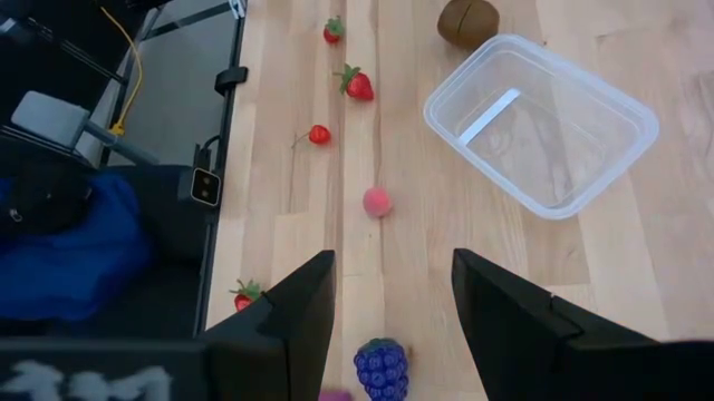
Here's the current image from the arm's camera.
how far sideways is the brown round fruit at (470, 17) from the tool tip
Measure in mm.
108 mm right

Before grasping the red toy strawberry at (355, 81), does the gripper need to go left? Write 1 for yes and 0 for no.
1

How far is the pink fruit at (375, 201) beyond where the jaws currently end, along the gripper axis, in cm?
~26.6 cm

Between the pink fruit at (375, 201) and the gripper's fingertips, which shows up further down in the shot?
the gripper's fingertips

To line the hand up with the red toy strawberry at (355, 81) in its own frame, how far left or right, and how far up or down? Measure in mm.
15 mm left, 40 mm up

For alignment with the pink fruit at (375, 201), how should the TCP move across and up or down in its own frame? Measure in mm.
7 mm right, 78 mm down

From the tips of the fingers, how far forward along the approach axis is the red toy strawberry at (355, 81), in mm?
~362 mm

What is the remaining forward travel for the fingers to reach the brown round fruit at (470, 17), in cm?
~33.3 cm

